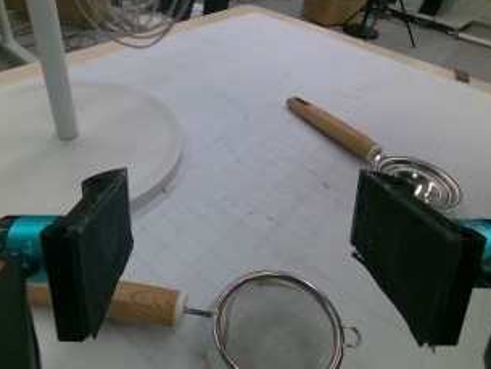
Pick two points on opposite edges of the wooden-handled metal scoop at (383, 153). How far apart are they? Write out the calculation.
True size ~ 19.7 cm
Edges: (293, 96), (459, 202)
Size in pixels = sqrt((459 - 293)**2 + (202 - 96)**2) = 197 px
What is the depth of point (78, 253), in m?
0.068
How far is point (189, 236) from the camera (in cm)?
25.7
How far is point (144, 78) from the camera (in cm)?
43.4
